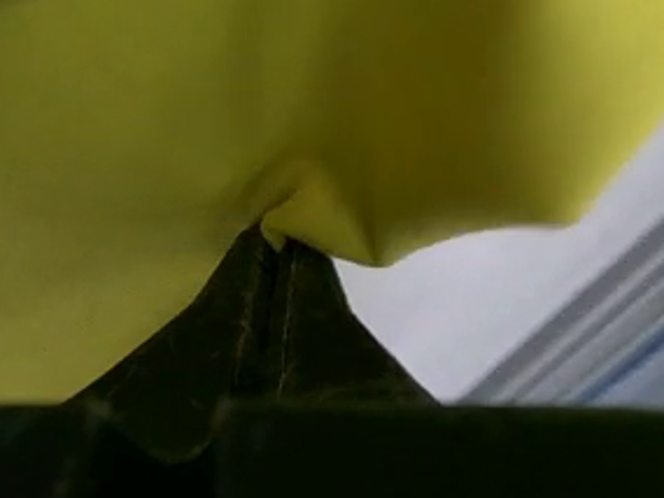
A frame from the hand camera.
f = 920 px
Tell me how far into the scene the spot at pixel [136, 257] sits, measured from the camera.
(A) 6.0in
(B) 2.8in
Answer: (A)
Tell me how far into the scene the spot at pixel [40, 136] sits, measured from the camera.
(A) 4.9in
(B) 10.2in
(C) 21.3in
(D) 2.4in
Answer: (A)
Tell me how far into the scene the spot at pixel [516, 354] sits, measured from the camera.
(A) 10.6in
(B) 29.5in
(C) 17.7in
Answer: (A)
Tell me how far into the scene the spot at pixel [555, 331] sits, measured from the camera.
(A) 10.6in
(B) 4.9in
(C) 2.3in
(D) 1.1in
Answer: (A)
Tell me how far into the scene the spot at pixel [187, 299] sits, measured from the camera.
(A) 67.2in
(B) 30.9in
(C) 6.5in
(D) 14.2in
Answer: (C)
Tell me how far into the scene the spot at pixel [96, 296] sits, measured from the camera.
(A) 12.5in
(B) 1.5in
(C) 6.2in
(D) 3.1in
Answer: (C)
